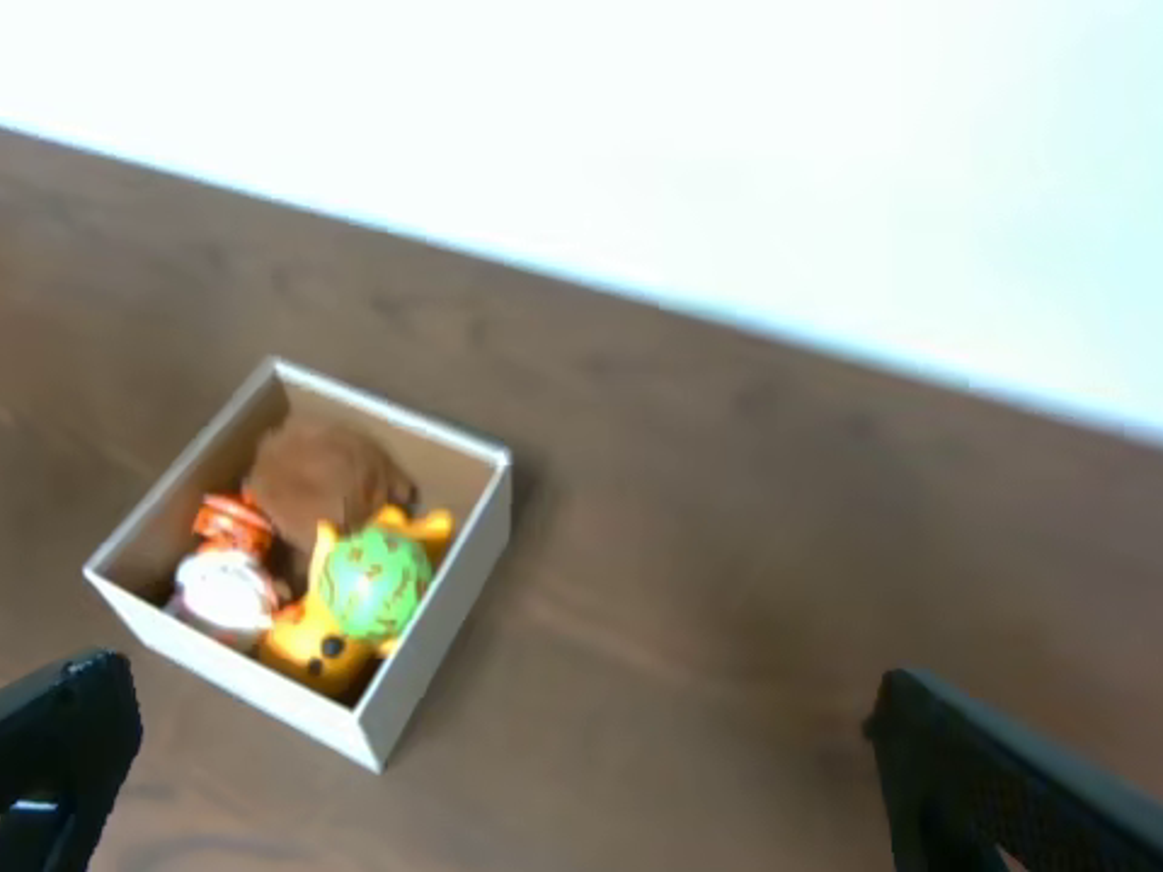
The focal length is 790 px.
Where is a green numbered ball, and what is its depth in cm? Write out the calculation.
Position in the image: (376, 572)
Edge pixels: (346, 633), (396, 534)
Apparent size = √((396 − 346)² + (633 − 534)²) = 111 px
Actual size ≈ 6.0 cm
Distance = focal length × actual size / apparent size = 790 × 6.0 / 111 = 42.7 cm
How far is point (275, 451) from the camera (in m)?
0.518
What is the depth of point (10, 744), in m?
0.073
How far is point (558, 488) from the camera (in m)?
0.602
